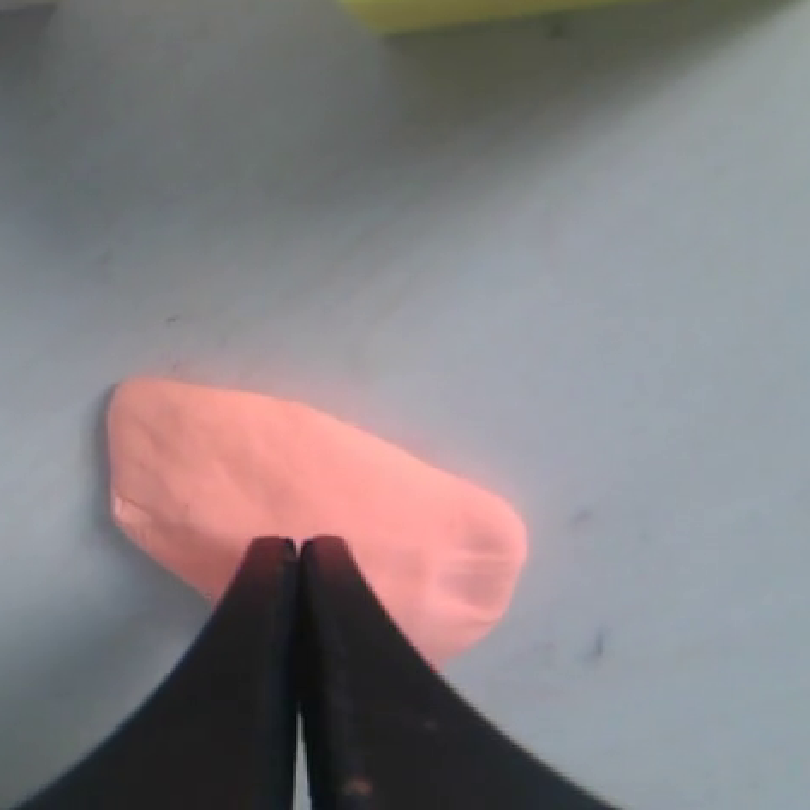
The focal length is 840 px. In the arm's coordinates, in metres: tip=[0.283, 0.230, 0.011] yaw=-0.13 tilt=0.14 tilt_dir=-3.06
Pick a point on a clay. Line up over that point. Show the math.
Clay: pixel (214, 468)
Where the gripper would land: (314, 534)
Error right in the image ≈ -0.016 m
Error up in the image ≈ 0.009 m
Image right, in the arm's axes = (cos(yaw), sin(yaw)) = (cos(-0.13), sin(-0.13)) = (0.992, -0.130)
Image up, in the arm's axes = (-sin(yaw), cos(yaw)) = (0.130, 0.992)
Move = error right × image right + error up × image up = -0.016 × (0.992, -0.130) + 0.009 × (0.130, 0.992) = (-0.015, 0.011) m
Target = tip + move = (0.283, 0.230) + (-0.015, 0.011) = (0.268, 0.241) m
Length of the move = √((-0.015)² + 0.011²) = 0.019 m
Lined up already (within 0.02 m)? 0.019 < 0.02, so yes
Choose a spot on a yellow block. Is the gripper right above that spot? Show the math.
Yellow block: pixel (389, 17)
Where the gripper would land: (314, 534)
Error right in the image ≈ 0.007 m
Error up in the image ≈ 0.078 m
Image right, in the arm's axes = (cos(yaw), sin(yaw)) = (cos(-0.13), sin(-0.13)) = (0.992, -0.130)
Image up, in the arm's axes = (-sin(yaw), cos(yaw)) = (0.130, 0.992)
Move = error right × image right + error up × image up = 0.007 × (0.992, -0.130) + 0.078 × (0.130, 0.992) = (0.017, 0.076) m
Target = tip + move = (0.283, 0.230) + (0.017, 0.076) = (0.300, 0.306) m
Length of the move = √(0.017² + 0.076²) = 0.078 m
Lined up (within 0.02 m)? 0.078 ≥ 0.02, so no
